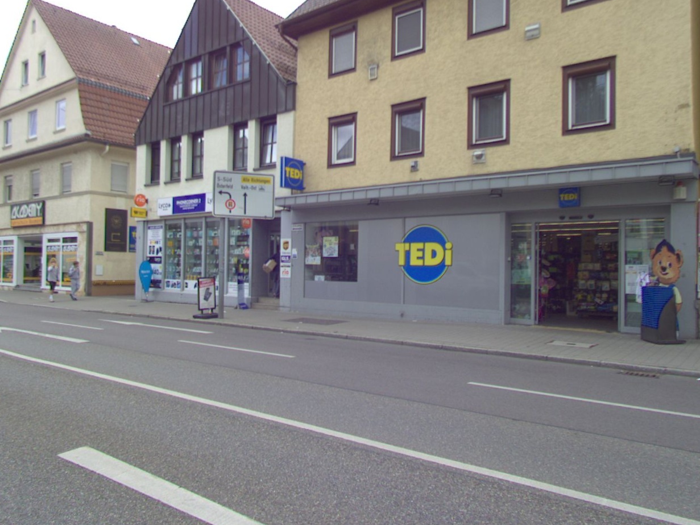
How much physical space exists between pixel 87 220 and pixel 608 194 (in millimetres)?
21708

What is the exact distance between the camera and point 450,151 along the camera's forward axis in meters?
14.6

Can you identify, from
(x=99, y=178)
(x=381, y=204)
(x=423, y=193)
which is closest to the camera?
(x=423, y=193)

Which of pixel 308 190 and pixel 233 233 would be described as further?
pixel 233 233

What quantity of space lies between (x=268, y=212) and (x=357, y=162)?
2.90 meters

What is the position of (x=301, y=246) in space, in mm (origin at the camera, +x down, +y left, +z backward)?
(-491, 1508, -17439)

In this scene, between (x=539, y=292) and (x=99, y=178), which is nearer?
(x=539, y=292)

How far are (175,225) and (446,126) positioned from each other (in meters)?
11.6

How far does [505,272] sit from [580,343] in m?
2.85

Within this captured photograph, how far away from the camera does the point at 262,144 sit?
1899 centimetres

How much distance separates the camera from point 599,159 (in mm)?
12535

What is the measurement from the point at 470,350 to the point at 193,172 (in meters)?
14.2

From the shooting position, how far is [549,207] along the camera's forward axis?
13015mm

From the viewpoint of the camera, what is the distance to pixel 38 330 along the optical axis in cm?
1234

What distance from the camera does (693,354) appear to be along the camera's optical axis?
1003 cm

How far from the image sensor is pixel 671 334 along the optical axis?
11.0m

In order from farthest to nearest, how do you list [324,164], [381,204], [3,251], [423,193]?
[3,251] → [324,164] → [381,204] → [423,193]

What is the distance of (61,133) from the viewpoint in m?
26.9

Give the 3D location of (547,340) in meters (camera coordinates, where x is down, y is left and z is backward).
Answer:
(1.48, -3.81, -11.47)

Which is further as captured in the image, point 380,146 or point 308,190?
point 308,190

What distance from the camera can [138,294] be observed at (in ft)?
74.5

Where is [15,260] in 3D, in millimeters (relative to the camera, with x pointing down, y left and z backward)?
(-106, 18385, -29716)

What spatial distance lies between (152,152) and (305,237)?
9.26 m
